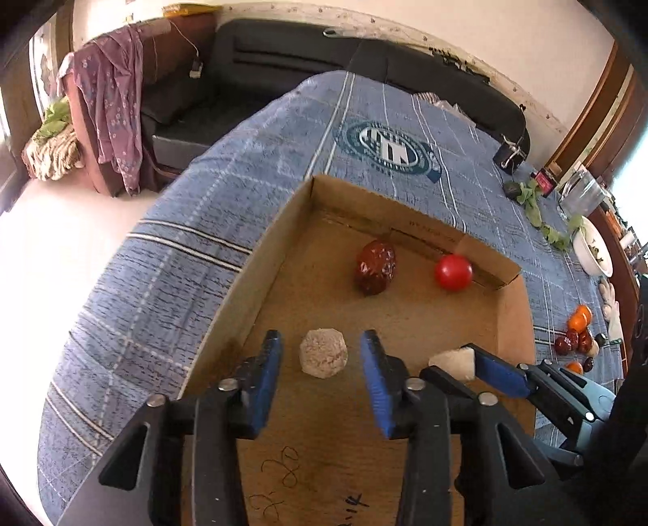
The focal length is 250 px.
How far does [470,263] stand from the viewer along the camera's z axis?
0.573 feet

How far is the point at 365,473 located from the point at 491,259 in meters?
0.186

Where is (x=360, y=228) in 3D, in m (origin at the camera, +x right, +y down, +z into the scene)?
(0.030, -0.034, 0.192)

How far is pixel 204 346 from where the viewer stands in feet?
0.310

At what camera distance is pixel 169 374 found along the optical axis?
0.112 m

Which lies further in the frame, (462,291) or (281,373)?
(462,291)

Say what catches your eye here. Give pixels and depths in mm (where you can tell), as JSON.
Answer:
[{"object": "white bowl", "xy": [593, 247]}, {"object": "red tomato", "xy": [453, 272], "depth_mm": 170}, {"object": "open cardboard box", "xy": [251, 291], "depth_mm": 129}, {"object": "wrinkled red date", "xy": [375, 266], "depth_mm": 156}]

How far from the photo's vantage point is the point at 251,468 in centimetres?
9.6

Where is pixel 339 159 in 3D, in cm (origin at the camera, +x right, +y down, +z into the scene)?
(1.8, -11.9, 24.6)

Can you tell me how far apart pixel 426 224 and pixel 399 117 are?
30.7 cm

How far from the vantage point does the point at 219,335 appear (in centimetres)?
10.5

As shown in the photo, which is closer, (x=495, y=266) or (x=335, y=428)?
(x=335, y=428)

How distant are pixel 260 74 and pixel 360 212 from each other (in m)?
1.273

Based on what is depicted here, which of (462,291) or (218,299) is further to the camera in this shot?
(462,291)

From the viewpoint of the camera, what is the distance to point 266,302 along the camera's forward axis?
149mm

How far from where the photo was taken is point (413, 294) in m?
0.175

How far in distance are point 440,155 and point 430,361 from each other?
315 millimetres

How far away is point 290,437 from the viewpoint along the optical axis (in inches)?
4.34
